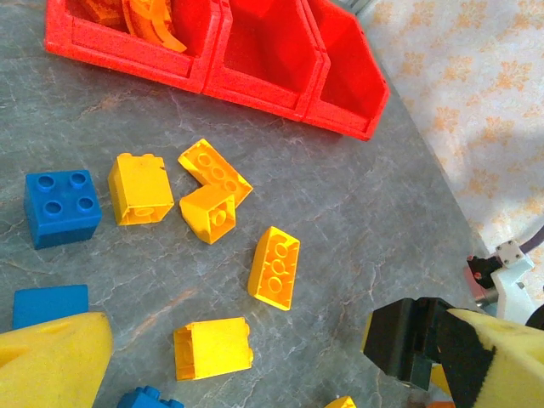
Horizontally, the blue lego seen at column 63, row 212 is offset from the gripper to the left.
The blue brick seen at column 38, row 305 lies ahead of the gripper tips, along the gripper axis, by 5.5 cm.
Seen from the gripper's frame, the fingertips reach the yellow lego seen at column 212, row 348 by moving 3.6 cm left, 9.6 cm down and 7.6 cm forward.
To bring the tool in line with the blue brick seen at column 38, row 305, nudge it left.
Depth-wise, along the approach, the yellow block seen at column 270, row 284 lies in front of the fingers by 14.4 cm.
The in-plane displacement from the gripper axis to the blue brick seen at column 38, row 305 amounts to 11.5 cm left and 4.4 cm down.
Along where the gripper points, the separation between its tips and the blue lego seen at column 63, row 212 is 9.0 cm.
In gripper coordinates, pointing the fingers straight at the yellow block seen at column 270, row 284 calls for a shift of 0.1 cm left and 10.2 cm down.
